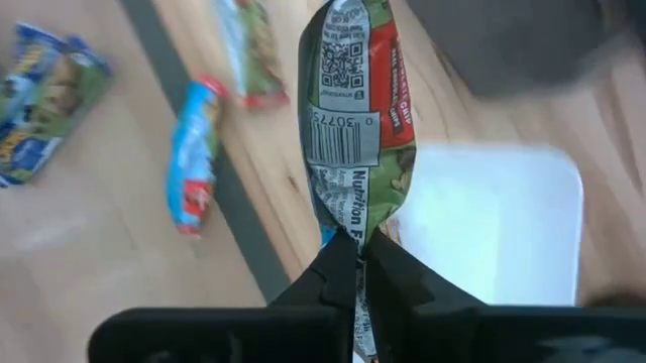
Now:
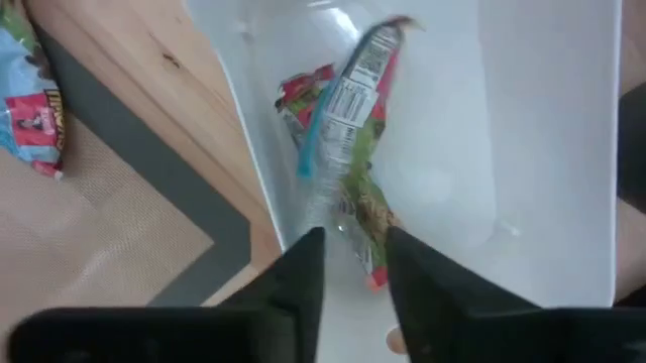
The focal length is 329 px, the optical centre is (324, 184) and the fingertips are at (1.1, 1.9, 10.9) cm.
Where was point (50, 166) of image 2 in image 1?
[193, 230]
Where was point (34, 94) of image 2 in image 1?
[203, 182]
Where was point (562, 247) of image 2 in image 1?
out of view
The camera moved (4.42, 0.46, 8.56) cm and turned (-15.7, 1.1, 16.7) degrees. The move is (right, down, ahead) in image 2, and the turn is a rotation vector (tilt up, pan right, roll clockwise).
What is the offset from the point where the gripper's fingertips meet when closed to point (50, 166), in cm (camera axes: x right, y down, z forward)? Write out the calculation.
Match in image 1: (193, 230)
Lens distortion: small
Without the rotation = (193, 230) rotated by (15.7, -1.1, -16.7) degrees = (193, 177)
Disparity in x = 193 − 50 = 143 px
Pixels from centre = 193 − 324 = -131 px
Depth = (focal length × move right − pixels from centre × move ahead) ÷ disparity = (329 × 4.42 − (-131) × 8.56) ÷ 143 = (1454.18 − (-1121.36)) ÷ 143 = 2575.54 ÷ 143 = 18.0 cm
Right of the camera = (x − centre x) × depth ÷ focal length = (50 − 324) × 18.0 ÷ 329 = -15.0 cm
Down from the camera = (y − centre y) × depth ÷ focal length = (166 − 184) × 18.0 ÷ 329 = -1.0 cm
Offset = (right, down, depth) − fingertips = (-15.0, -1.0, 18.0) − (1.1, 1.9, 10.9) = (-16.1, -2.9, 7.1) cm
Would the fingertips close on that exact spot? no
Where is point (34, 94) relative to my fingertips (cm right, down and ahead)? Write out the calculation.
Match in image 1: (203, 182)
Lens distortion: small
Without the rotation = (203, 182) rotated by (15.7, -1.1, -16.7) degrees = (184, 128)
Disparity in x = 184 − 34 = 150 px
Pixels from centre = 184 − 324 = -140 px
Depth = (focal length × move right − pixels from centre × move ahead) ÷ disparity = (329 × 4.42 − (-140) × 8.56) ÷ 150 = (1454.18 − (-1198.4)) ÷ 150 = 2652.58 ÷ 150 = 17.7 cm
Right of the camera ≈ -15.8 cm
Down from the camera ≈ -4.9 cm
Offset = (right, down, depth) − fingertips = (-15.8, -4.9, 17.7) − (1.1, 1.9, 10.9) = (-16.9, -6.8, 6.8) cm
Would the fingertips close on that exact spot? no
